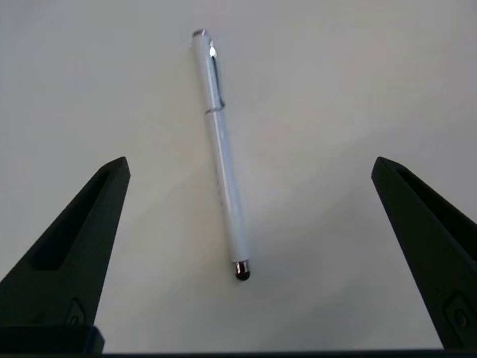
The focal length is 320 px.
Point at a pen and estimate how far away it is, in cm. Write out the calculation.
Position in the image: (221, 147)
Edge pixels: (200, 29), (246, 279)
Apparent span = sqrt((246 - 200)^2 + (279 - 29)^2) = 254 px
True span: about 14.6 cm
Depth = focal length * true span / apparent span = 320 * 14.6 / 254 = 18.4 cm
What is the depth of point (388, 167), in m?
0.112
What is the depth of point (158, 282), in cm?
18.2
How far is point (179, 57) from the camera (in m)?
0.191
